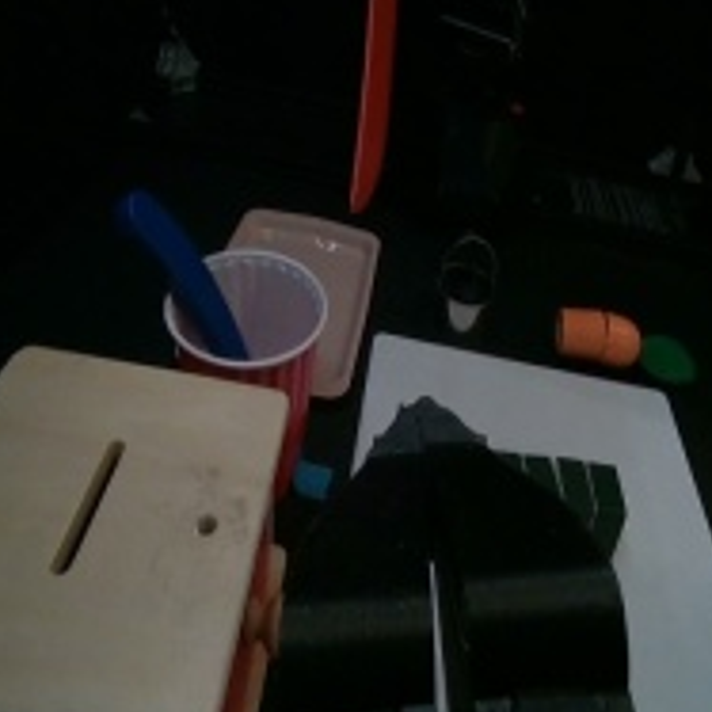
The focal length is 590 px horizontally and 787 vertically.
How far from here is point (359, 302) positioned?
1.927ft

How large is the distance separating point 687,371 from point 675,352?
0.024m

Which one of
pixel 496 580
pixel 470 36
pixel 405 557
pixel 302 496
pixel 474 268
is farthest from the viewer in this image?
pixel 470 36

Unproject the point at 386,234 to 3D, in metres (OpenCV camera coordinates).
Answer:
(0.037, -0.108, 0.689)

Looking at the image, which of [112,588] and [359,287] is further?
[359,287]

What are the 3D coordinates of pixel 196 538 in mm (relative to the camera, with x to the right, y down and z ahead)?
(-71, 61, 270)

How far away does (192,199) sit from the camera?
706mm

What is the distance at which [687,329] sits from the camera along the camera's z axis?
624mm

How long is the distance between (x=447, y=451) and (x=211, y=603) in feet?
0.561

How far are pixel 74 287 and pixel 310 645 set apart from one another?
22.46 inches

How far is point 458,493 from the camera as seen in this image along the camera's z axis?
0.310ft

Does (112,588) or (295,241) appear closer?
(112,588)

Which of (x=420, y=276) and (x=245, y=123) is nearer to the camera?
(x=420, y=276)

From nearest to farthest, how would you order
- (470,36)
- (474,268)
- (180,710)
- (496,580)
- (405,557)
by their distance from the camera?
(496,580)
(405,557)
(180,710)
(474,268)
(470,36)

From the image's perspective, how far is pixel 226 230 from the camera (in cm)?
66.6

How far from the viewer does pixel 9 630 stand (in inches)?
9.37

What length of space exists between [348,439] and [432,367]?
4.37 inches

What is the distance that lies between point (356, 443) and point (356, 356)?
8.0 cm

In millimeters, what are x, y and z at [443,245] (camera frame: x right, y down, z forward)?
(103, -97, 682)

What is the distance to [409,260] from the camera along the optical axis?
0.654 metres

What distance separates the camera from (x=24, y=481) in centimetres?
28.3

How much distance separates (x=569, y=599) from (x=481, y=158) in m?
0.662

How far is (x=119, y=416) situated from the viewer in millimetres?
314
